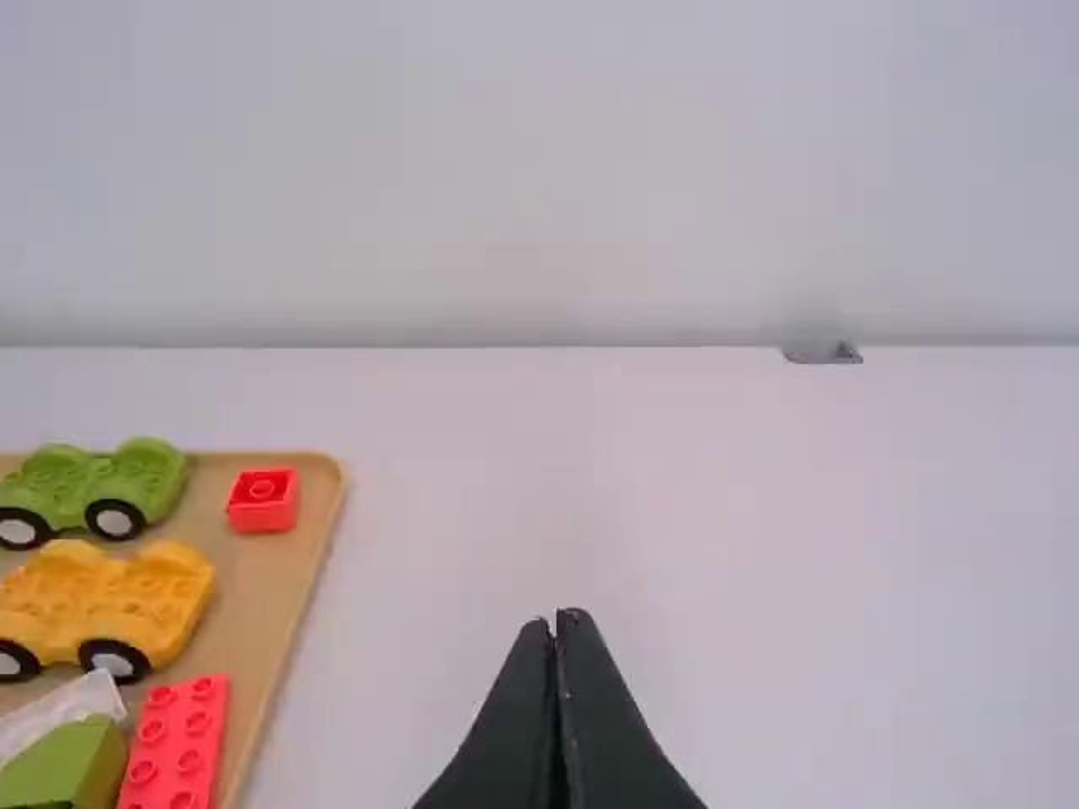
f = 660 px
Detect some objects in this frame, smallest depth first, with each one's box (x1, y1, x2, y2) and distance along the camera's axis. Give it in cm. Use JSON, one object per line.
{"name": "green toy block", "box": [0, 715, 128, 809], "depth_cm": 23.0}
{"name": "small red toy block", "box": [116, 676, 229, 809], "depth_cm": 24.6}
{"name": "white translucent block", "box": [0, 669, 126, 767], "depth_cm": 27.0}
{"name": "yellow toy car", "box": [0, 539, 216, 684], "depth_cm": 29.6}
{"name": "wooden tray", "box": [0, 453, 346, 809], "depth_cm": 31.2}
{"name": "green toy car", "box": [0, 438, 187, 549], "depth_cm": 35.5}
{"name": "small red toy block", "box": [228, 469, 300, 533], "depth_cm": 36.2}

